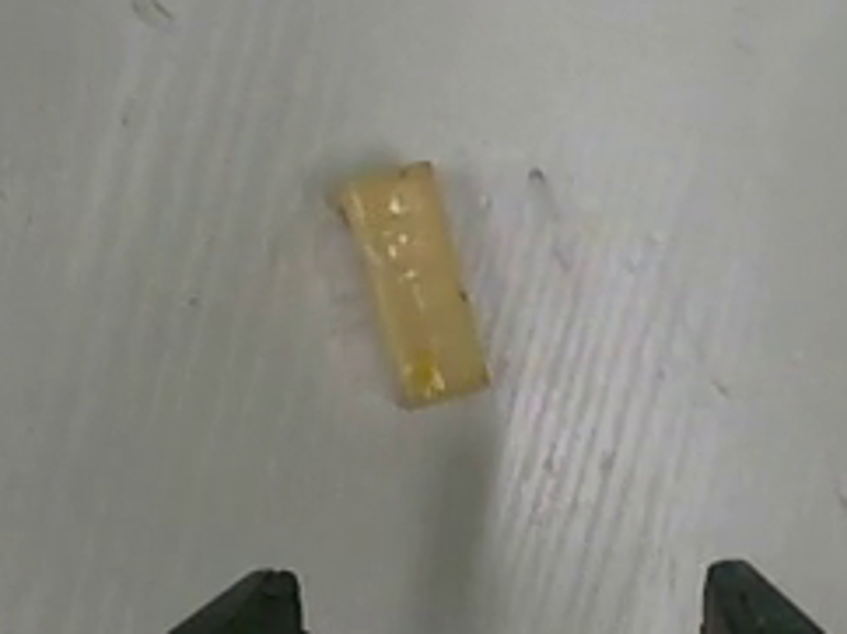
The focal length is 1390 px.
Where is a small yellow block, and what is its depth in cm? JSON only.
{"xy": [397, 218], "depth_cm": 18.5}
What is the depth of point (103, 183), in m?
0.198
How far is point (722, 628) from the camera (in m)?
0.130
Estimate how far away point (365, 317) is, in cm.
20.7
